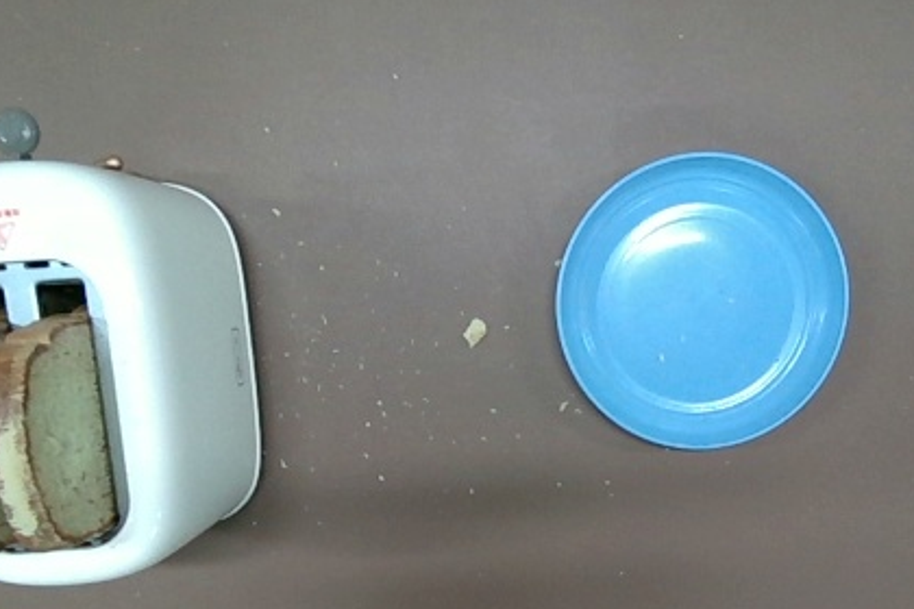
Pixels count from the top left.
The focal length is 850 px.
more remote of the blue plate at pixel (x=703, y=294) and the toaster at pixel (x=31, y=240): blue plate
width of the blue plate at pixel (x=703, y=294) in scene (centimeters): 20
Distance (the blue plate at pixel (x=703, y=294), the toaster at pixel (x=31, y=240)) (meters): 0.40
